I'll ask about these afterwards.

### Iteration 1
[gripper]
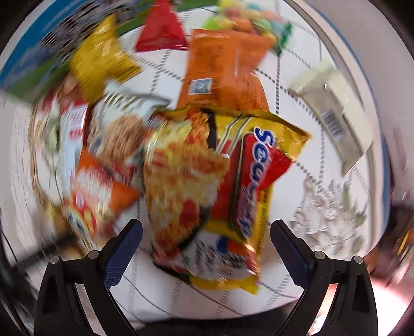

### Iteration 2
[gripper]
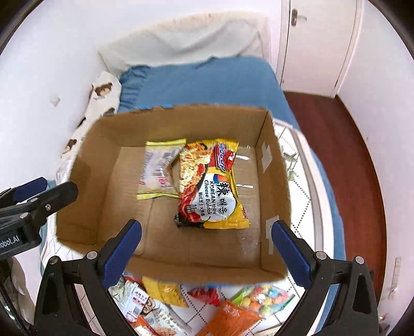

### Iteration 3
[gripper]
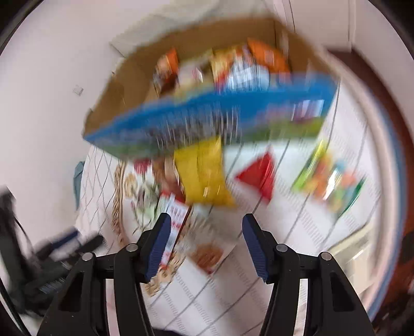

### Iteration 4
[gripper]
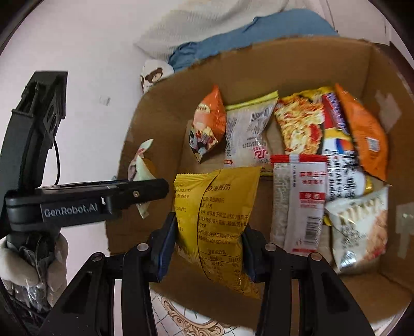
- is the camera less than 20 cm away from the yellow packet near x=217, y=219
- yes
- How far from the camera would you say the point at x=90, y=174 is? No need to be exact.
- About 85 cm.
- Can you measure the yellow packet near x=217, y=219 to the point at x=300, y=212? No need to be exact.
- About 10 cm, straight-line.
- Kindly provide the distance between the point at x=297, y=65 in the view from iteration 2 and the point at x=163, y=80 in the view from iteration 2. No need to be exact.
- Roughly 133 cm in a straight line.
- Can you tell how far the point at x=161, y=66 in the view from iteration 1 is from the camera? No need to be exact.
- Estimated at 13 cm.
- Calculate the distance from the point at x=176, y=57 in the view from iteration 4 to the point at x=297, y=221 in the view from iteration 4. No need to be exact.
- My estimate is 166 cm.
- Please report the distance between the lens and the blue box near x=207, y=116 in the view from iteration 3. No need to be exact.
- 15 cm from the camera.
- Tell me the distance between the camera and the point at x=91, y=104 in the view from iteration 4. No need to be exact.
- Somewhere near 86 cm.
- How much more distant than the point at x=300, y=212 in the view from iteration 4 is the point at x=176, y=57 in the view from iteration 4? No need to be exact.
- Estimated 109 cm.
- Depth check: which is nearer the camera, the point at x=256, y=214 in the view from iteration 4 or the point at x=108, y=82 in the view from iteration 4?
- The point at x=256, y=214 in the view from iteration 4 is nearer the lens.
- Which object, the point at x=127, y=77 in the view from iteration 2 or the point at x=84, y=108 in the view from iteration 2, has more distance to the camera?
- Probably the point at x=127, y=77 in the view from iteration 2.
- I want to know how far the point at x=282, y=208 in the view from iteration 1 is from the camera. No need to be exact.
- Approximately 14 cm.
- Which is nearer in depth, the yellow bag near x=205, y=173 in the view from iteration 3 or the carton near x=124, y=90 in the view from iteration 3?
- The yellow bag is closer to the camera.
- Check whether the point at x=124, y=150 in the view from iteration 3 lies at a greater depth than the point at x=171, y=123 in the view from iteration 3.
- yes
